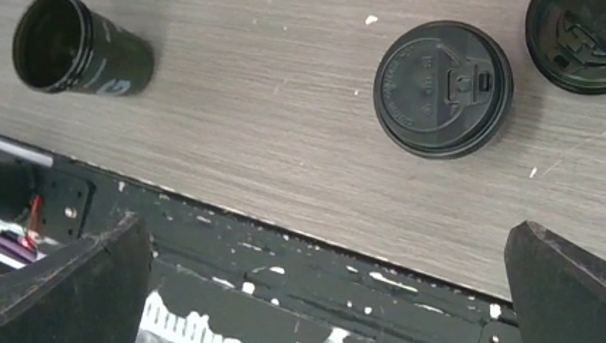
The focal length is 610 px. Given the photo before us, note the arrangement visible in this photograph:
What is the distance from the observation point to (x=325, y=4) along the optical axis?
1.753 ft

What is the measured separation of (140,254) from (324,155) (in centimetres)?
38.6

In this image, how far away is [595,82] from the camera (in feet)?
1.29

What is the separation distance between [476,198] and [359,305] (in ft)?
0.43

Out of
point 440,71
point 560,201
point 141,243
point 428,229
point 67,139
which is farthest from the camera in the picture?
point 67,139

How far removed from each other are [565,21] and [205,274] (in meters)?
0.37

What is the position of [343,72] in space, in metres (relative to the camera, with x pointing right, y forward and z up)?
(0.036, 0.522, 0.085)

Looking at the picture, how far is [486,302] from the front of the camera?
1.492ft

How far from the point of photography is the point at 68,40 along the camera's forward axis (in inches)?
23.22

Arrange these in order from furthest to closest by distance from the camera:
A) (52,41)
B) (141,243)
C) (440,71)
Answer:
(52,41) > (440,71) > (141,243)

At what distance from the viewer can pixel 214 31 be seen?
589mm

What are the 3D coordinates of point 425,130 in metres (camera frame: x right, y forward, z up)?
(0.078, 0.379, 0.026)

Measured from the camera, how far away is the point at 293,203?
53.6 centimetres

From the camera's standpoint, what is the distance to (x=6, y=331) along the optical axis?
8.7 cm

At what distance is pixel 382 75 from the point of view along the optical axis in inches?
15.60

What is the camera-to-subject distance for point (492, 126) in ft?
1.20

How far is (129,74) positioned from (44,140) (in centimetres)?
16.7

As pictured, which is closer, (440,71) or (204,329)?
(440,71)

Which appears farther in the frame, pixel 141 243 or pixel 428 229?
pixel 428 229

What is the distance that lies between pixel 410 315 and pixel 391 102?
18.4cm

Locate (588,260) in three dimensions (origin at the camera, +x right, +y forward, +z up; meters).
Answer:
(0.052, 0.108, -0.016)

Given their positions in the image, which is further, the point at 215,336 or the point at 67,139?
the point at 67,139

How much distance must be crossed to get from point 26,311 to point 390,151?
0.42m
